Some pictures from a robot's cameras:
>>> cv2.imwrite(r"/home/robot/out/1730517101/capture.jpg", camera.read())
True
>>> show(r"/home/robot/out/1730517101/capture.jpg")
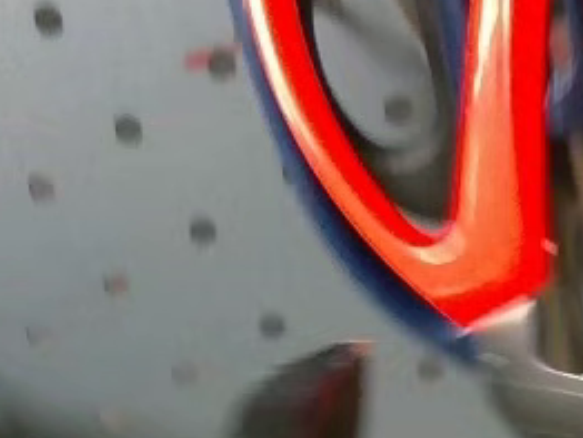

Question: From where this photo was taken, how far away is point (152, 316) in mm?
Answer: 192

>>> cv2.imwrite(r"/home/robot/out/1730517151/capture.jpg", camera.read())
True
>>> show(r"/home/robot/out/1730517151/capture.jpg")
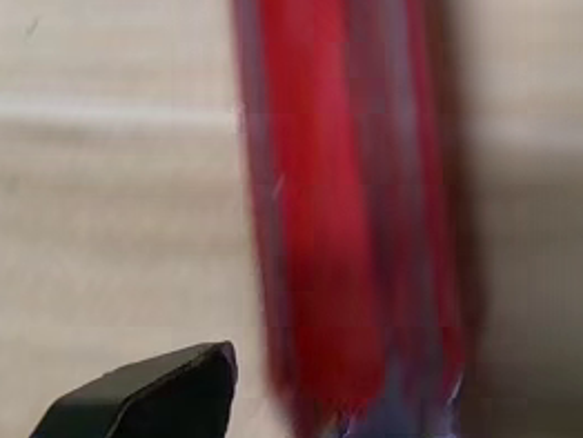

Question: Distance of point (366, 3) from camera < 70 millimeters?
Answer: No.

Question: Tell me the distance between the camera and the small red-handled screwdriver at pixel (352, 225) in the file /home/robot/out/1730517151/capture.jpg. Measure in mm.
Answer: 105

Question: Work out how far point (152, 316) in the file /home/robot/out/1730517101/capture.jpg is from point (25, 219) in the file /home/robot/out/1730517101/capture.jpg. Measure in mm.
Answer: 32

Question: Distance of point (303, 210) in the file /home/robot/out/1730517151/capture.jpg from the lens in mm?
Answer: 107

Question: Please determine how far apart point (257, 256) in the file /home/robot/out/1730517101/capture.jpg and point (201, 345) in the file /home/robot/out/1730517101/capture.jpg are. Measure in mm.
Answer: 25

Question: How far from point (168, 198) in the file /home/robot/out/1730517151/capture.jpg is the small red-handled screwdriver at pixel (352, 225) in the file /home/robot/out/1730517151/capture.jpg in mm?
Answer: 36

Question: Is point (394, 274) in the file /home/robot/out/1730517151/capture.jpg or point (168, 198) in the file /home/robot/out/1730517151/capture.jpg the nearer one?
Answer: point (394, 274) in the file /home/robot/out/1730517151/capture.jpg

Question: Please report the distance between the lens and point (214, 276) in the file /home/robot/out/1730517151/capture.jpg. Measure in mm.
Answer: 126

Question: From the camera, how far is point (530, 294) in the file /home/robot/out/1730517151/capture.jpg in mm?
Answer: 108

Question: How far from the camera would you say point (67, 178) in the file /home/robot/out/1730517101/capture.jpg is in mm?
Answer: 188

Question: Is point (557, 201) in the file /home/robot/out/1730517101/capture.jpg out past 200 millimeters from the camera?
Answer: No.

